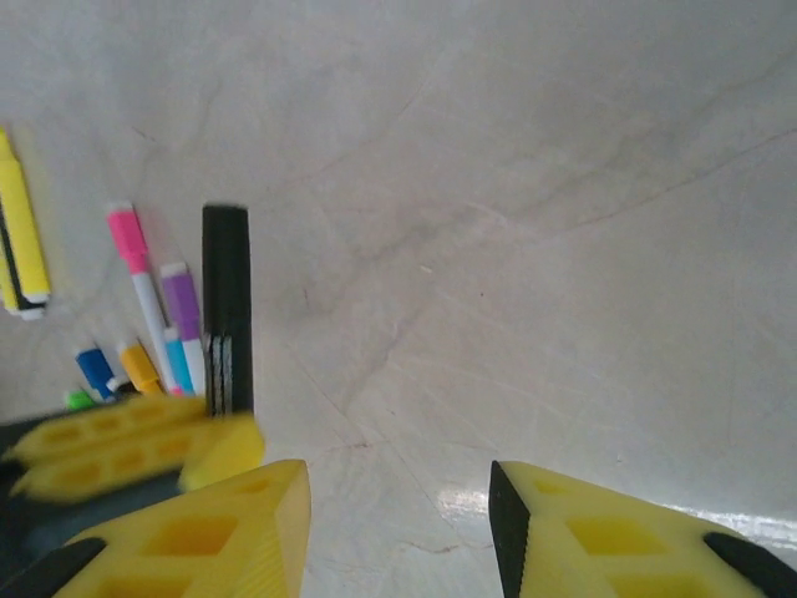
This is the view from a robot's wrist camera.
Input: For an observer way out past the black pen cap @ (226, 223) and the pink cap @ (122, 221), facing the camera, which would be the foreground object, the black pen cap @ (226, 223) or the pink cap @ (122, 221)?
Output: The pink cap
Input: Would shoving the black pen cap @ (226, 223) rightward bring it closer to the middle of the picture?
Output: Yes
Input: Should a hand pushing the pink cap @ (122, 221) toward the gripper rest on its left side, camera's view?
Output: Yes
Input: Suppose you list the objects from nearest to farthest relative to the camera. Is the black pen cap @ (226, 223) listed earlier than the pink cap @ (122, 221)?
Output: Yes
